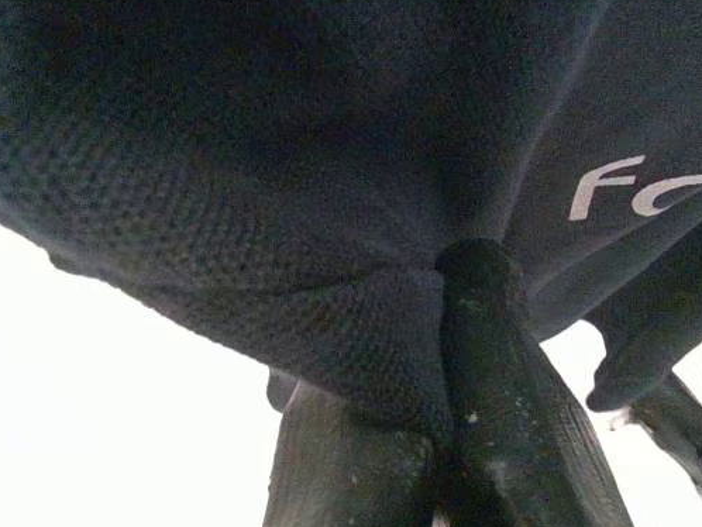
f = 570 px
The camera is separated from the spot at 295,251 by 2 inches.
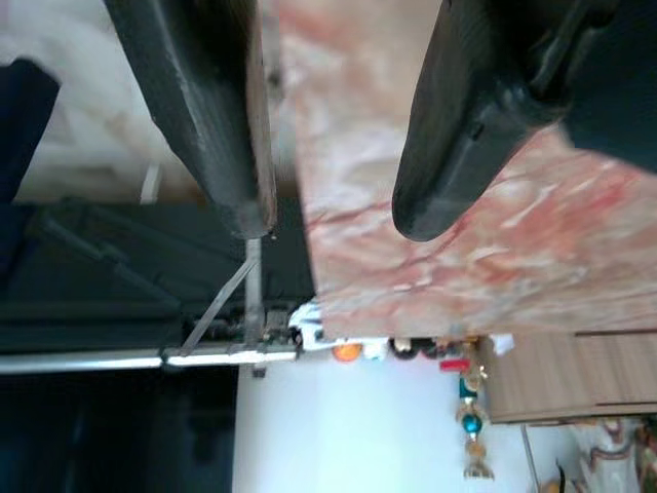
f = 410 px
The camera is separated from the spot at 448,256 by 16 inches.
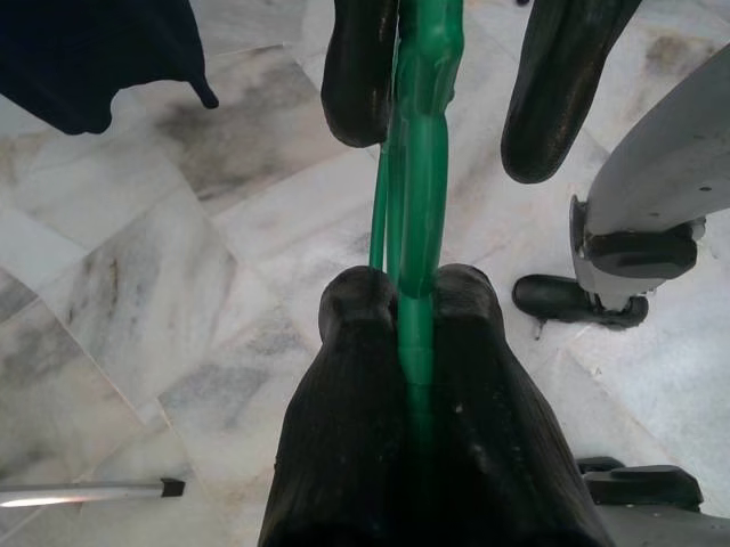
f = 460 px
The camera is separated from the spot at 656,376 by 25 inches.
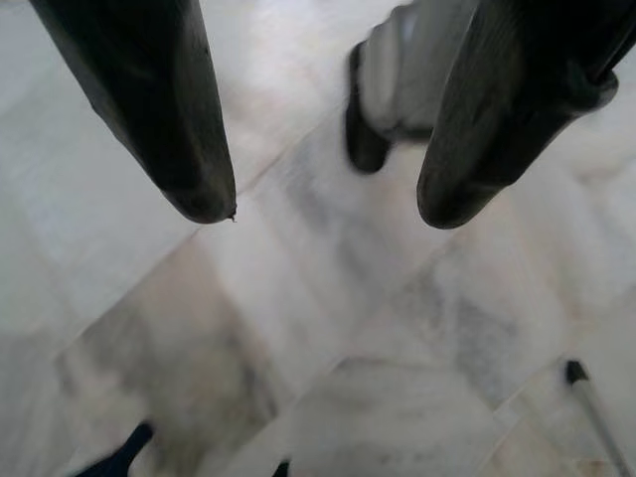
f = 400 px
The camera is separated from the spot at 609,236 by 25 inches.
